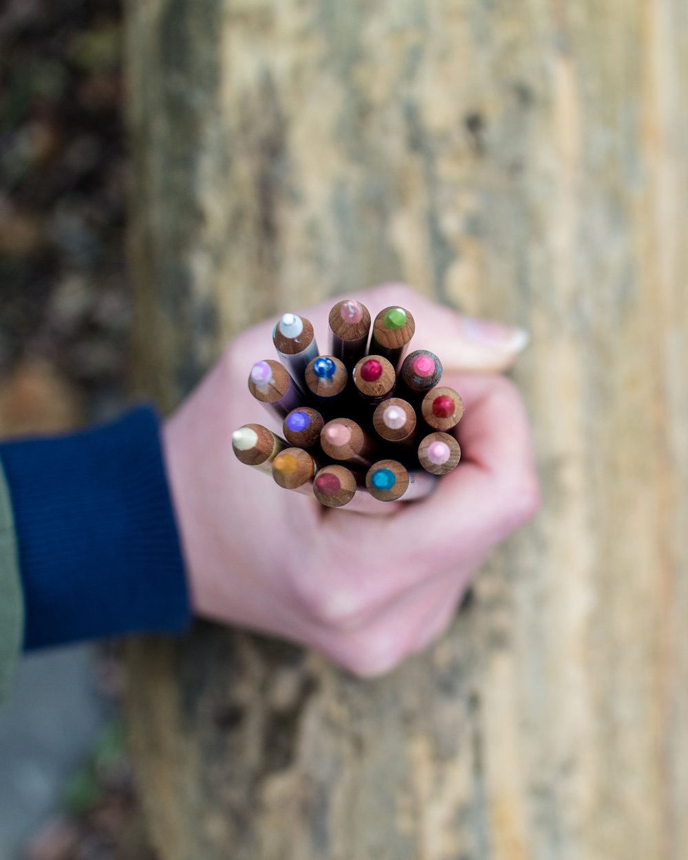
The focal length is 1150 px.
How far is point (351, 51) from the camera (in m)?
0.33
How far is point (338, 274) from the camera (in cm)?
32.4
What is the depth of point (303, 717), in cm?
31.4
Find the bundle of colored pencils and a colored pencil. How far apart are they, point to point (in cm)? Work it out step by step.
Bundle of colored pencils: at (353, 409), depth ≈ 23.5 cm
Colored pencil: at (295, 345), depth ≈ 22.2 cm
Difference across the image ≈ 1.7 cm
Depth difference = 23.5 − 22.2 = 1.3 cm
Distance = √(difference across the image² + depth difference²) = √(1.7² + 1.3²) = 2.1 cm
